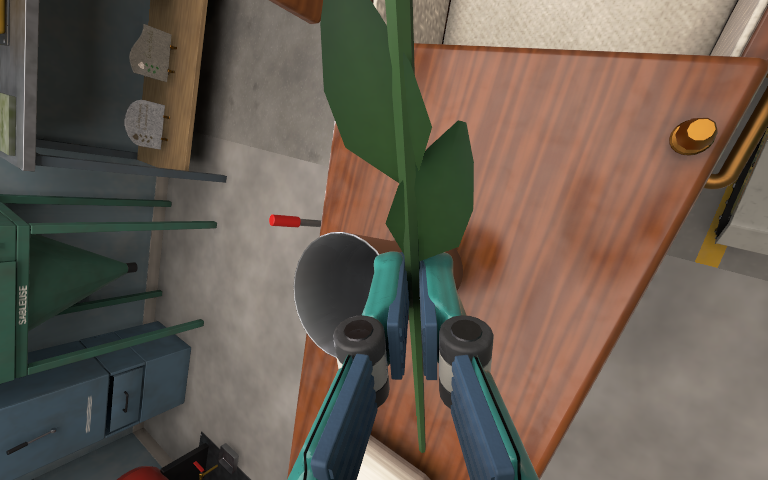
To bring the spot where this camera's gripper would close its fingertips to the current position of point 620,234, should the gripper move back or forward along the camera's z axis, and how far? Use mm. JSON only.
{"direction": "forward", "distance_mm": 239}

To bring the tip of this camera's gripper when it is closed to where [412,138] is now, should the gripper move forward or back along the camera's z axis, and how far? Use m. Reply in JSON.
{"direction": "back", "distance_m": 0.042}

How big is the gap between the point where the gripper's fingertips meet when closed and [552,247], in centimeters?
33.1

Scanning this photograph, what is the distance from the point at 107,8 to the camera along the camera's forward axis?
6.099 feet

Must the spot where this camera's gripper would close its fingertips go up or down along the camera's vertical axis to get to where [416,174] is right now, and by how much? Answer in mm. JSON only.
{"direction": "up", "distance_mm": 41}

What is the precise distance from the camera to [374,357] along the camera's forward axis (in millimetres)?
97

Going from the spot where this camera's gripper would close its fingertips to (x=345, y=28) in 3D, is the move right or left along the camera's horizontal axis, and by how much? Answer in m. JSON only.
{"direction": "left", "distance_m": 0.020}

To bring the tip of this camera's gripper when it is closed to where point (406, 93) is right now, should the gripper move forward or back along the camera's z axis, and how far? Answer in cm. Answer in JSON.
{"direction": "back", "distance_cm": 5.0}

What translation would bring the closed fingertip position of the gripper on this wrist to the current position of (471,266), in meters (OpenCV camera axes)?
(0.104, 0.013, 0.326)

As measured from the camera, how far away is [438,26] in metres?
0.730

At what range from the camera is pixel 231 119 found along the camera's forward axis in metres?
1.989

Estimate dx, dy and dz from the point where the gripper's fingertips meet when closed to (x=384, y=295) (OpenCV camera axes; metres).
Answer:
(-0.011, -0.004, -0.019)

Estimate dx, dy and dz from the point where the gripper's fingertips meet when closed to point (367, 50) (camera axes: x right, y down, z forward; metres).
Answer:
(-0.015, -0.066, -0.052)

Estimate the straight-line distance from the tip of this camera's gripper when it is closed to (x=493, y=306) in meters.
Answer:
0.345

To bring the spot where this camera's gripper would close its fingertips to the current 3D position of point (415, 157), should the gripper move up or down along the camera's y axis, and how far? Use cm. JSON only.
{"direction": "up", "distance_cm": 4.5}

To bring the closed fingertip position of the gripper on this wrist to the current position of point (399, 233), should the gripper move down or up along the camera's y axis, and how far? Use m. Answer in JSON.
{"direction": "up", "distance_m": 0.024}

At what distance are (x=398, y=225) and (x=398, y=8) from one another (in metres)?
0.061

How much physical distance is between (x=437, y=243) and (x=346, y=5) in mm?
72

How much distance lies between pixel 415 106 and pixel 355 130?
0.018 meters

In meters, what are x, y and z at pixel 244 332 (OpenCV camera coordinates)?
(-0.818, 0.542, 2.039)
